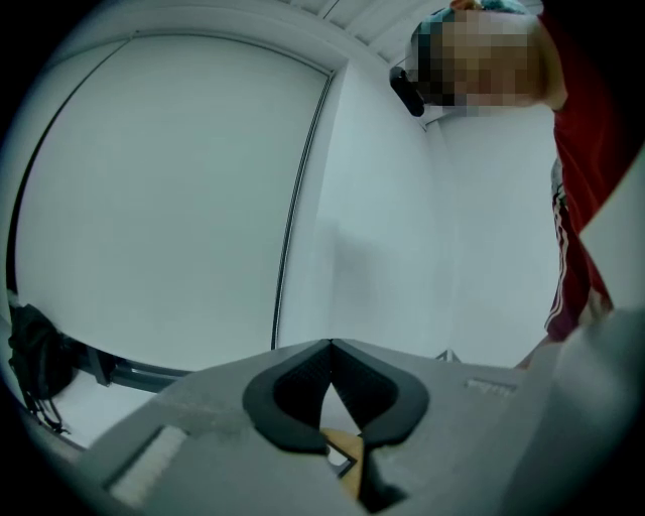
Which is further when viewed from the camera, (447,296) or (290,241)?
(447,296)

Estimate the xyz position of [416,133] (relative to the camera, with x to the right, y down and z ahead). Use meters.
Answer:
(0.737, -0.998, 0.899)

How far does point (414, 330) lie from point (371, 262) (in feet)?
1.930

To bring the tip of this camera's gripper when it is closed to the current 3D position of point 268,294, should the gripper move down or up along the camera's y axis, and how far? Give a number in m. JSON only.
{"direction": "down", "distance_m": 0.093}

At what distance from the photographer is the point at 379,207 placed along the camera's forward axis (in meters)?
0.635

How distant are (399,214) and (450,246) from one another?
0.581m

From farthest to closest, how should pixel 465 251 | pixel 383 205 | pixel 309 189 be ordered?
1. pixel 465 251
2. pixel 383 205
3. pixel 309 189

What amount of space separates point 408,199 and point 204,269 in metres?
1.020

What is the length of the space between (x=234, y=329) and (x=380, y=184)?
873 millimetres

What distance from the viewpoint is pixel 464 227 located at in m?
0.846

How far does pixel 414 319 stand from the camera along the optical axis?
79.6 centimetres

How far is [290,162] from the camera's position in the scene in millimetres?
613

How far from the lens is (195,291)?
0.437 m

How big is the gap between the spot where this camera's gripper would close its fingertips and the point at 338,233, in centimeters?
44.0

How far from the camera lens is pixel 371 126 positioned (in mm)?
629

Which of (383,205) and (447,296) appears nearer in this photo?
(383,205)

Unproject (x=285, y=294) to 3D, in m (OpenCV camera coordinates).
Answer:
(-0.158, 0.150, 0.604)

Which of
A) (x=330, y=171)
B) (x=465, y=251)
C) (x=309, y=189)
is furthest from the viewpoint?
(x=465, y=251)

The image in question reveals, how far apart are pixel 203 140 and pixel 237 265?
0.534 meters

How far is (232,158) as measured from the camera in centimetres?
48.8

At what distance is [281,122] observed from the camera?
57.9 centimetres

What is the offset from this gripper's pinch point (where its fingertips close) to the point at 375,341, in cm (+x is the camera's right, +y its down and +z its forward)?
(22.8, 33.1, 52.4)

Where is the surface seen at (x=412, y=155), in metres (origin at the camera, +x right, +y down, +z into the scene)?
(0.593, -0.690, 0.823)

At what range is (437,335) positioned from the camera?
0.872m

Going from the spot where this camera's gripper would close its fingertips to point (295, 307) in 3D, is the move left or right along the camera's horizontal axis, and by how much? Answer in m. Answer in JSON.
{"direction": "left", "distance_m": 0.108}

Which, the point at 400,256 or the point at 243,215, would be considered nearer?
the point at 243,215

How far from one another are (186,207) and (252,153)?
1.101 ft
